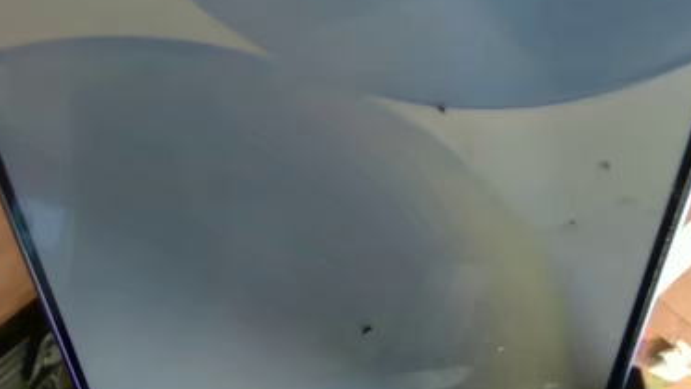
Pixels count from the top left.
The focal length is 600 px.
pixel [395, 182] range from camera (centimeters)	6.7
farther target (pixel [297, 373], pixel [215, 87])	pixel [297, 373]
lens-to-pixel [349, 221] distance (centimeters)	7.0
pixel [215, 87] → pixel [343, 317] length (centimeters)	3.3
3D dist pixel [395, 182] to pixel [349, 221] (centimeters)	0.7
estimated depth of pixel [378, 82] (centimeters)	6.2
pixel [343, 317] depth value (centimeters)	7.8
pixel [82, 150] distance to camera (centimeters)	6.7
